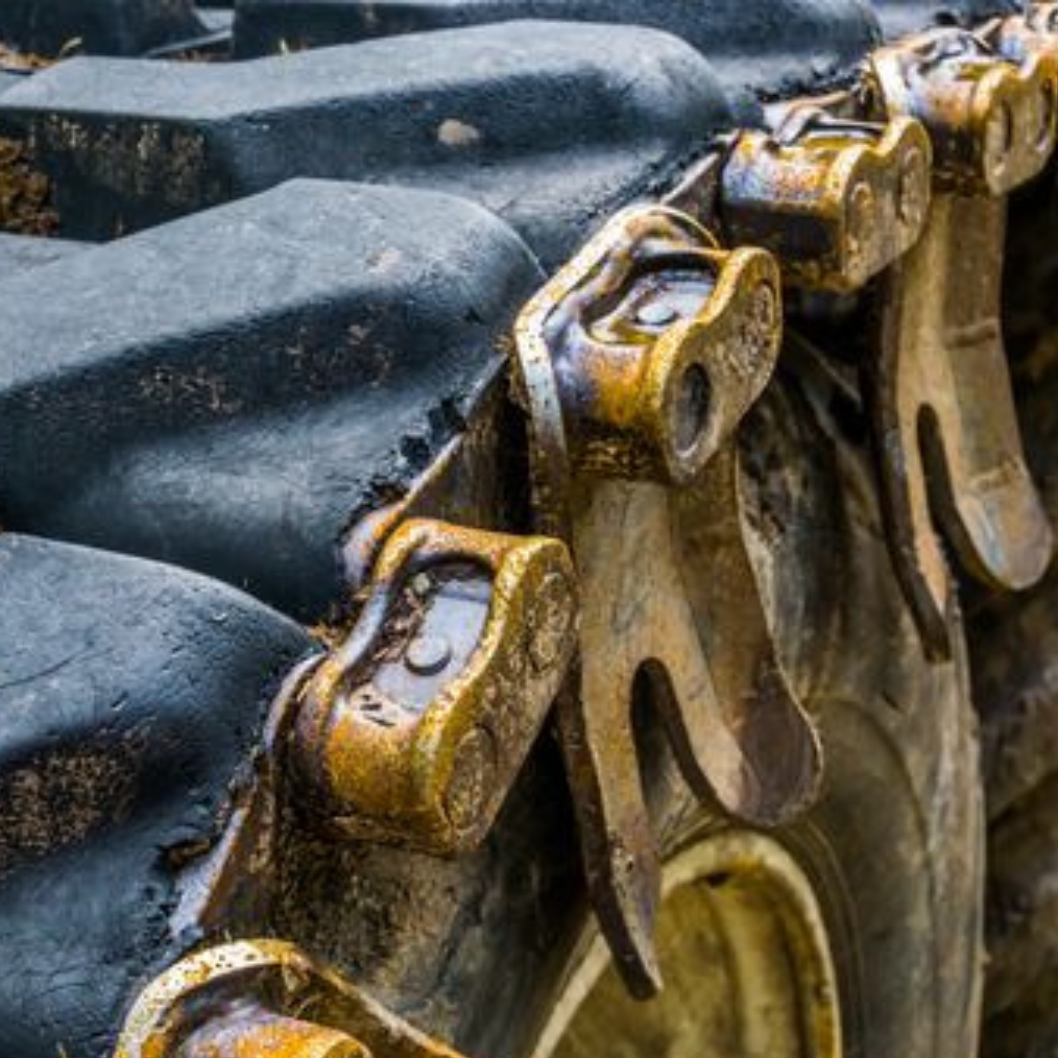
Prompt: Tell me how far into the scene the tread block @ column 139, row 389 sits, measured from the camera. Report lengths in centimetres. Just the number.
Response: 134.9

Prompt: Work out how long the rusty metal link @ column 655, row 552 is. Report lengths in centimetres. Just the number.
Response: 31.1

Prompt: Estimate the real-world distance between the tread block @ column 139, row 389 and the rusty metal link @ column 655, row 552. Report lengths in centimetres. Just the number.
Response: 25.3

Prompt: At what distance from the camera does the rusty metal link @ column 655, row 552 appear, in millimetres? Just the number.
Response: 1487

